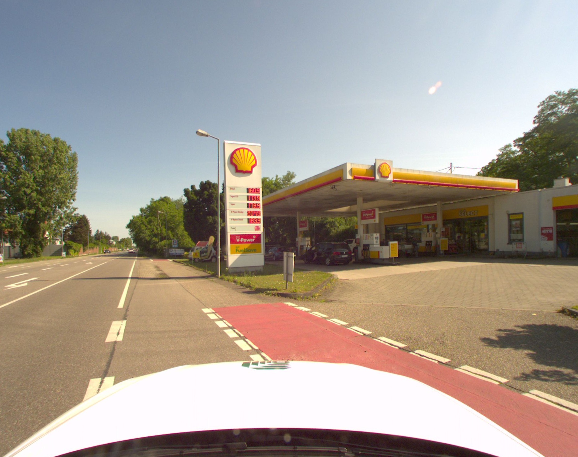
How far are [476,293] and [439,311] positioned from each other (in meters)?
3.41

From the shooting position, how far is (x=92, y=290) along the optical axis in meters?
10.1

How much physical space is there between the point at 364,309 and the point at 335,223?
3688 cm

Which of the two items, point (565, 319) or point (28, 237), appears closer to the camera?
point (565, 319)

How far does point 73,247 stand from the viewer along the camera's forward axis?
238 feet

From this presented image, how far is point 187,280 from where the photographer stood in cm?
1378

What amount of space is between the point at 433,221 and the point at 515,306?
2038 centimetres

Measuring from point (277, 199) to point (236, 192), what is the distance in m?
7.18

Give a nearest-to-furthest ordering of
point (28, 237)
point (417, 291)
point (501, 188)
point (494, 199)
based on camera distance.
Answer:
point (417, 291) → point (501, 188) → point (494, 199) → point (28, 237)

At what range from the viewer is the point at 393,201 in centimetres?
2780

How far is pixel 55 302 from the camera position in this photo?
25.0 feet

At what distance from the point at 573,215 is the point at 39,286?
102 feet

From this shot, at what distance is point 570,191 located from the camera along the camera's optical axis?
20416 millimetres

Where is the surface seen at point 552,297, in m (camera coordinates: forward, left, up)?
(8.91, -7.35, -1.96)

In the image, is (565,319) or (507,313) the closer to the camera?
(565,319)

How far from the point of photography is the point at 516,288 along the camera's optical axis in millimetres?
10396

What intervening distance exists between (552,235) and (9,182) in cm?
7586

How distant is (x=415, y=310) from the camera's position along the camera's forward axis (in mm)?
7553

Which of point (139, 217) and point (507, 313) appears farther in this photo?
point (139, 217)

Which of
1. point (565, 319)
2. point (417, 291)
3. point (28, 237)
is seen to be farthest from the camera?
point (28, 237)

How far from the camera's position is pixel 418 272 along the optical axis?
15444 mm

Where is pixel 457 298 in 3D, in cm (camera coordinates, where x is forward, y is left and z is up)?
(920, -498, -209)

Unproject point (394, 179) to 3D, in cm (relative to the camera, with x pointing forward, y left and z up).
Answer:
(1710, -570, 262)
